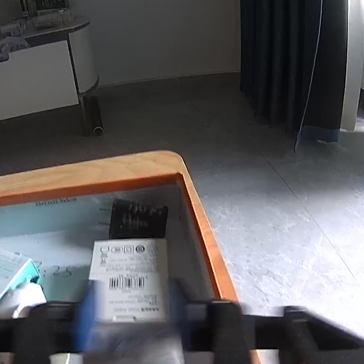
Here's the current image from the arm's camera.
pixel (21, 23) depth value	111.4 centimetres
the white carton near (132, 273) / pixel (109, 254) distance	2.6 centimetres
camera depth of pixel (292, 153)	117.2 centimetres
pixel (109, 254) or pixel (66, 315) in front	pixel (66, 315)
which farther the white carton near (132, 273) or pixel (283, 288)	pixel (283, 288)
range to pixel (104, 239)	30.2 centimetres
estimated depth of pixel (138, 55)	152.2 centimetres
